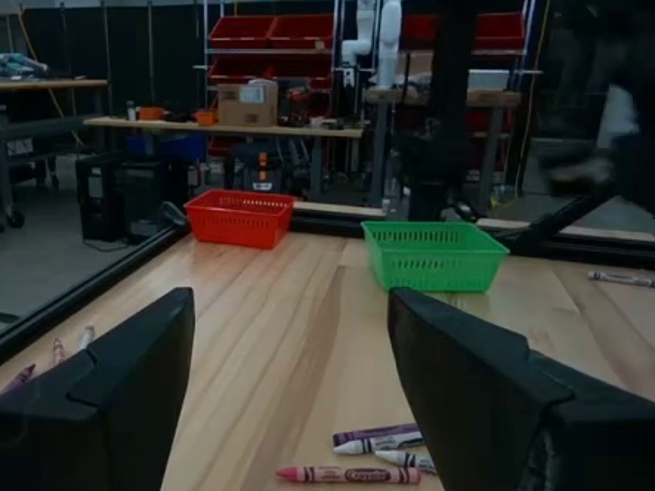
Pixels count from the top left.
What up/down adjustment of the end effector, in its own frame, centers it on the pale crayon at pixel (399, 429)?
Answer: Down: 206 mm
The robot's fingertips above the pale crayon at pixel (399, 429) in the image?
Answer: Yes
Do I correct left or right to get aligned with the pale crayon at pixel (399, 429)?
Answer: Right
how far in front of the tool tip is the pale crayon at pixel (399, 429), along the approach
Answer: 187 mm
